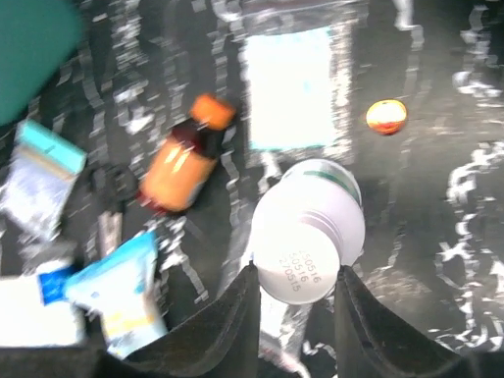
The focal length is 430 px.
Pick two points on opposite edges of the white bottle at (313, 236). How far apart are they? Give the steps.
True span ≈ 4.3 cm
Endpoints: (263, 196), (348, 264)
Apparent span = √((348 - 263)² + (264 - 196)²) = 109 px
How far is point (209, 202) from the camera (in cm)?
37.5
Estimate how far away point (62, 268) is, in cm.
41.1
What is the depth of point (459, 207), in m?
0.315
